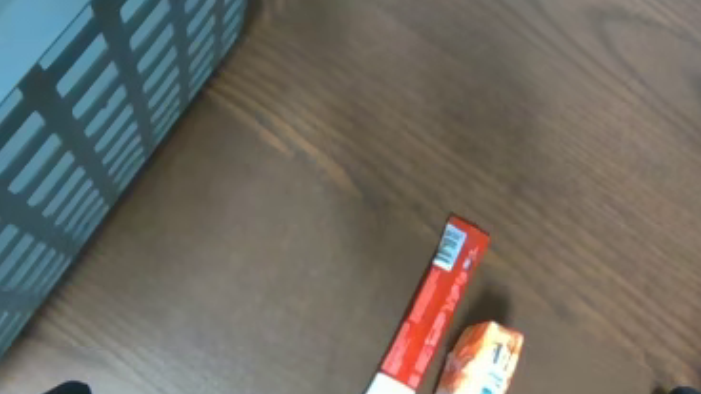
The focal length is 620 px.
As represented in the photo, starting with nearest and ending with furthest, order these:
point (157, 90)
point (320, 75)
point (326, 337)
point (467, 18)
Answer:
point (157, 90), point (326, 337), point (320, 75), point (467, 18)

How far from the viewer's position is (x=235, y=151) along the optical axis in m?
0.445

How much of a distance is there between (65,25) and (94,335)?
250mm

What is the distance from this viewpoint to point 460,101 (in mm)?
481

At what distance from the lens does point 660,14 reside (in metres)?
0.533

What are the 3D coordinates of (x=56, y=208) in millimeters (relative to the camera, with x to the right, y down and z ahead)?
(-139, 5, 299)

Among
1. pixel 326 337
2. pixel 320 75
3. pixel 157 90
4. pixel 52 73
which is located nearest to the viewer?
pixel 52 73

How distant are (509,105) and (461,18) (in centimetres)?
8.3

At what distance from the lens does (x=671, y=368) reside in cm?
44.7

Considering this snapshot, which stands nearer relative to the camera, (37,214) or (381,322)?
(37,214)

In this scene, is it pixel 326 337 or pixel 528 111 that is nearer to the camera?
pixel 326 337

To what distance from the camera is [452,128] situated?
0.474 meters

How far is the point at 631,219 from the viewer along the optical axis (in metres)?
0.475

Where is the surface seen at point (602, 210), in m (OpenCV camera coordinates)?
(0.198, 0.010, 0.474)

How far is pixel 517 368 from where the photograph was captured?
0.432 meters

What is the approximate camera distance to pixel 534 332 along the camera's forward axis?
440 millimetres

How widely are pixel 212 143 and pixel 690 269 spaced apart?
1.239 ft

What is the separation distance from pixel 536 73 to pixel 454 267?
0.596 feet

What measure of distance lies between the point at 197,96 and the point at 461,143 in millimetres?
199

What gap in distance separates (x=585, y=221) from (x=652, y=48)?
0.176 m

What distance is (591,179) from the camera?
0.479m

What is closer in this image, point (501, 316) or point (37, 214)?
point (37, 214)

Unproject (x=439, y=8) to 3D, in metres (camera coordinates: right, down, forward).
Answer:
(0.073, -0.153, 0.501)
